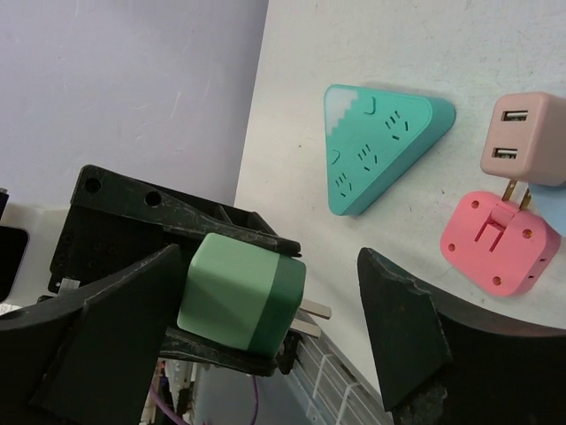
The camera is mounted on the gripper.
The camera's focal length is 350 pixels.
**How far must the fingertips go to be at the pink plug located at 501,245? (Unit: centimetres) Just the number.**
16.5

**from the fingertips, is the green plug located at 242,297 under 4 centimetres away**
Yes

